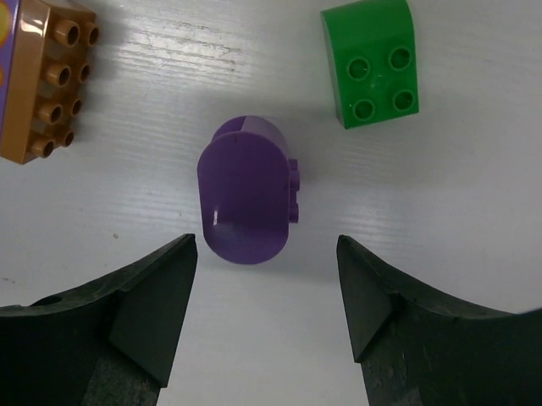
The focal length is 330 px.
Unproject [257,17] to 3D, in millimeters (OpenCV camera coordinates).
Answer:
(-9, -78, 140)

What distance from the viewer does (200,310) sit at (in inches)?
8.21

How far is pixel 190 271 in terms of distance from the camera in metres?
0.140

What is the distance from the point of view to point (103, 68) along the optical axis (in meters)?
0.147

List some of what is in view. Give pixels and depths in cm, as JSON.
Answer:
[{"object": "white table", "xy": [474, 212], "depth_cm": 18.1}, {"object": "green studded plastic block", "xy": [371, 61], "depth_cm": 13.0}, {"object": "brown studded plastic block", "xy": [42, 92], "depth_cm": 12.6}]

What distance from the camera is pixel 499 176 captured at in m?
0.172

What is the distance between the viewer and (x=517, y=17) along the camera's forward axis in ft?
0.461

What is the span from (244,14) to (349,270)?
11.3 cm

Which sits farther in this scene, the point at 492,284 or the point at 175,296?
the point at 492,284

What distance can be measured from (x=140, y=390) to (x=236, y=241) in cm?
7.0

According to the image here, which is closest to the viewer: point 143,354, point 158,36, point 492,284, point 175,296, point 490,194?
point 143,354

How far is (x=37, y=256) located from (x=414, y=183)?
0.214 meters

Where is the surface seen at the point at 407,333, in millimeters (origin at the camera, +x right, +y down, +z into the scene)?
(26, 27, 67)

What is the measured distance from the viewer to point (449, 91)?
153mm

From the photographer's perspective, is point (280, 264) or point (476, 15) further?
point (280, 264)

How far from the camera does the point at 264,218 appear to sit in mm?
143

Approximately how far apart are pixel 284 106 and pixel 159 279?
0.310ft

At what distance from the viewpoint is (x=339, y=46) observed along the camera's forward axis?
5.06 inches
